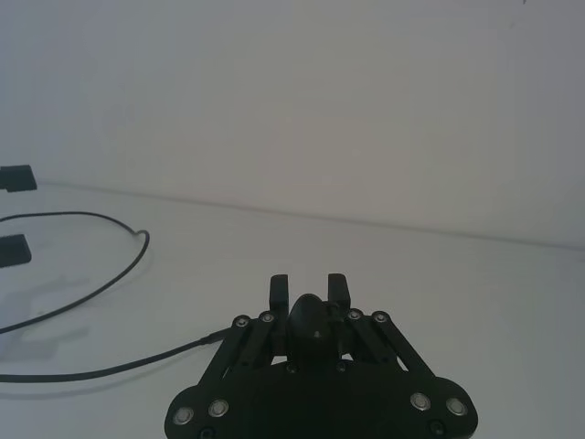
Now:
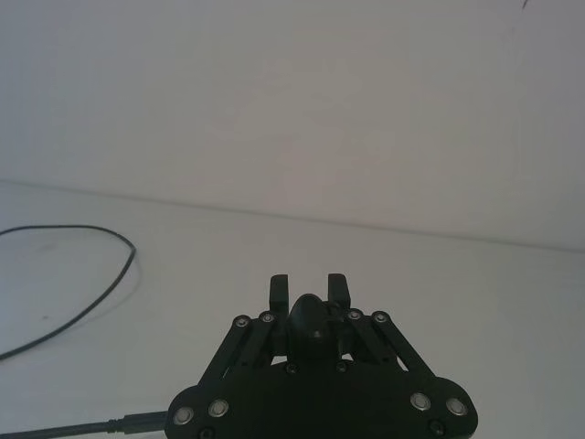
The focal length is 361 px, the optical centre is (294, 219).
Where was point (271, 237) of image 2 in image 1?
[271, 231]
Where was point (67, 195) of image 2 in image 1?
[67, 185]
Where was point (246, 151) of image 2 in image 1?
[248, 145]
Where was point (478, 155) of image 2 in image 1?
[481, 154]
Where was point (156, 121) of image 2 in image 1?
[159, 112]
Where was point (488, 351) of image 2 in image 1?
[487, 350]
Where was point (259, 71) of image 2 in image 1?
[263, 65]
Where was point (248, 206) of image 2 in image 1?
[249, 200]
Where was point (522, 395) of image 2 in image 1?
[520, 394]
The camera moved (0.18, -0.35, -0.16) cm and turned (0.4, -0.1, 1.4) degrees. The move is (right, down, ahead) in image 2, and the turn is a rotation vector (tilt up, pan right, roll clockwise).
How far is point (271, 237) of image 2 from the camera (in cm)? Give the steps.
Same point in image 1: (271, 231)
Lens distortion: small
Corrected for the turn = (271, 231) rotated by (-0.4, 0.1, -1.4) degrees = (272, 234)
Parallax in y = 234 − 237 = -3 px, too small to triangulate
Depth ≈ 50.6 cm
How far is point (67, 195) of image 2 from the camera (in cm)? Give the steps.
Same point in image 1: (67, 185)
Lens distortion: small
Corrected for the turn = (67, 185) rotated by (-0.4, 0.1, -1.4) degrees = (67, 193)
Parallax in y = 193 − 195 = -2 px, too small to triangulate
Depth ≈ 58.8 cm
